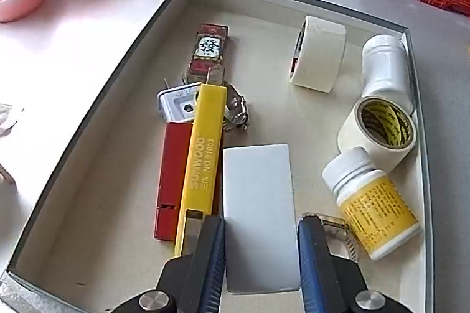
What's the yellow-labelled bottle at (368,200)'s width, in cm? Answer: 3.3
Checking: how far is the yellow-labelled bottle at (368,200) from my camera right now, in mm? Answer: 202
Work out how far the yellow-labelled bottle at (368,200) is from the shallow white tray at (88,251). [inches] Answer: 6.2
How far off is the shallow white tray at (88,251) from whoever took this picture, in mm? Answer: 187
